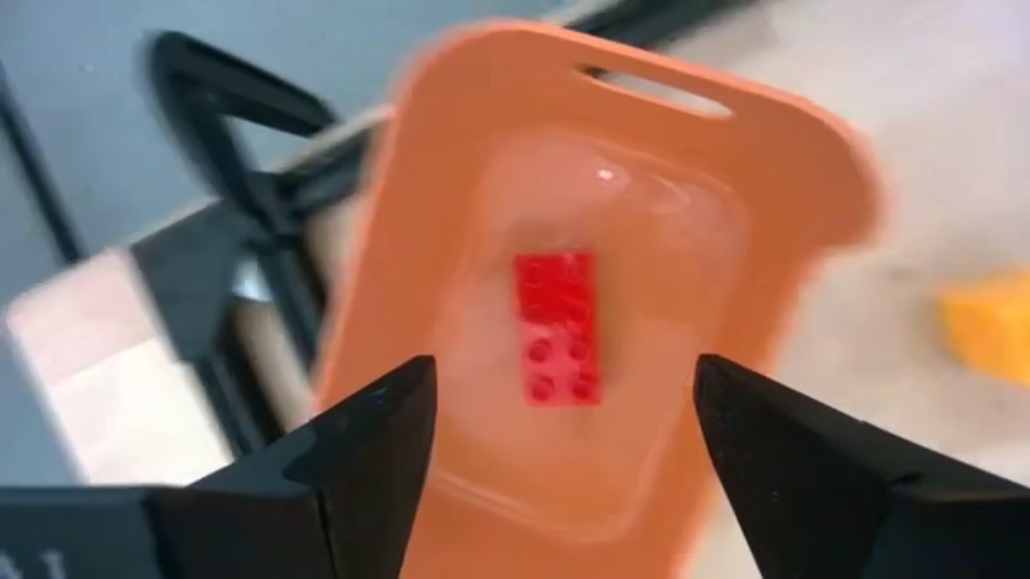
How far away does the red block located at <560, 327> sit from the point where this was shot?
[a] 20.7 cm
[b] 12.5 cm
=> [a] 20.7 cm
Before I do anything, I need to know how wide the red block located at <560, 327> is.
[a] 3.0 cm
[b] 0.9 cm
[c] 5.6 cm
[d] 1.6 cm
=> [a] 3.0 cm
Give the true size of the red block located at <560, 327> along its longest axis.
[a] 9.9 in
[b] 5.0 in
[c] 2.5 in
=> [c] 2.5 in
